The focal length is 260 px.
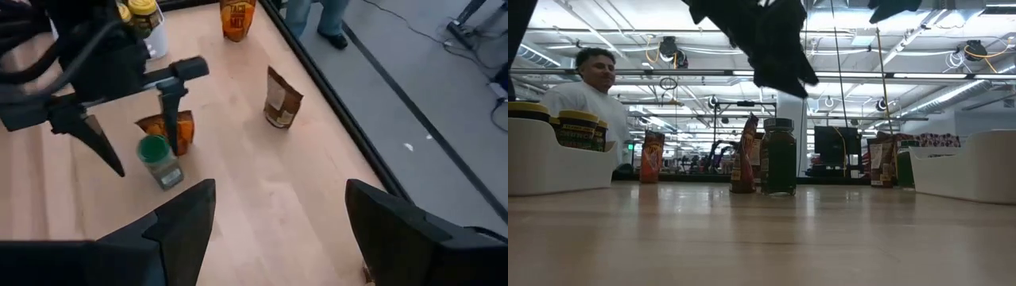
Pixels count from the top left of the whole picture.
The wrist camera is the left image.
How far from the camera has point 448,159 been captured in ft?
4.976

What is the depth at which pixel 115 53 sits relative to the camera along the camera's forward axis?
7.62 inches

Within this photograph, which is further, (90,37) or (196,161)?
(196,161)

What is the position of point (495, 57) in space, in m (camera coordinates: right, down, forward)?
(1.900, -0.680, 2.021)

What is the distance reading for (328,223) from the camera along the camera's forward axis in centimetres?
42.5

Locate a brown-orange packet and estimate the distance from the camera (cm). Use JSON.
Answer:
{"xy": [184, 132], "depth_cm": 42.4}

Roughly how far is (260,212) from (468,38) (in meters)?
2.590

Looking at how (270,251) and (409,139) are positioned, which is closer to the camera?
(270,251)

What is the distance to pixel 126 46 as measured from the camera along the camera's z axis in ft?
0.637

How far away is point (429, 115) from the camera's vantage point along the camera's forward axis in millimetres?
1664

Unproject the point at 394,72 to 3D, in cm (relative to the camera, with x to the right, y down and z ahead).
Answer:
(99.9, -50.7, 182.8)

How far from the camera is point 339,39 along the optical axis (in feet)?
6.077

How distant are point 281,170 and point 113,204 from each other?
283mm

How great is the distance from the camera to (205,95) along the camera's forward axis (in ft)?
1.736

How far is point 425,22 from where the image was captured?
2.170 metres

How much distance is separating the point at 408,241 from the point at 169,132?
260mm

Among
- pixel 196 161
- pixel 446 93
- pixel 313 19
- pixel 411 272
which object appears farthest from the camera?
pixel 313 19

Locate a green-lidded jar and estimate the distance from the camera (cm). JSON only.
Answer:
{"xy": [159, 161], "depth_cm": 34.1}

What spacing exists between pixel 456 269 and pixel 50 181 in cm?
52.2
